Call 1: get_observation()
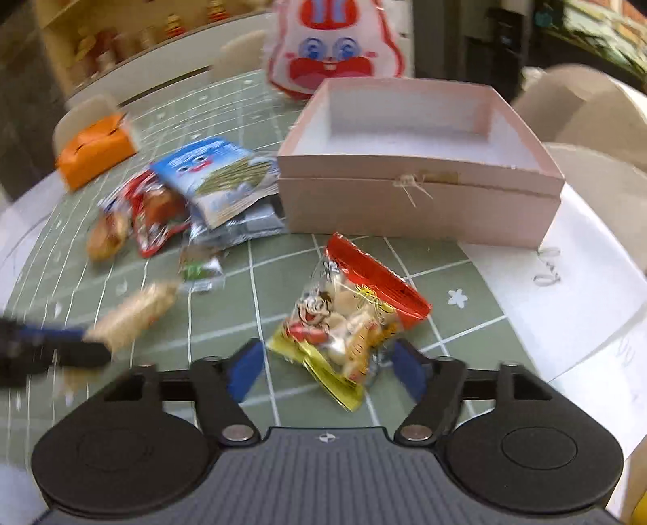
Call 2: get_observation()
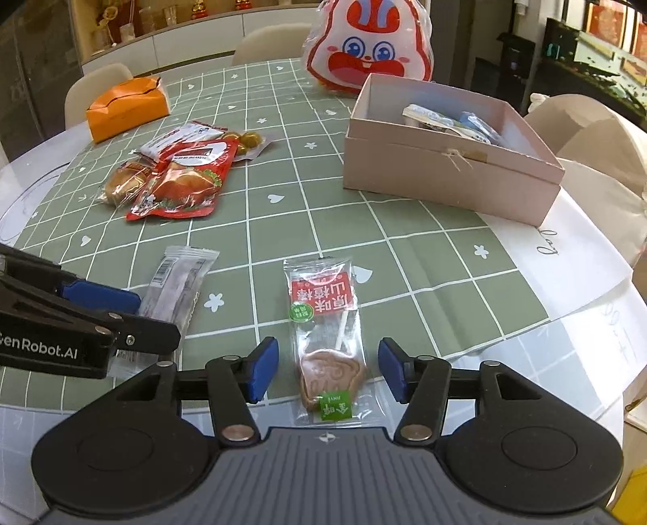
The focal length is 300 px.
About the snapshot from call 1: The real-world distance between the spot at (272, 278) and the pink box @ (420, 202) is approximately 11.2 centimeters.
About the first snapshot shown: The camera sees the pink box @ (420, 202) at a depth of 18.7 centimeters.
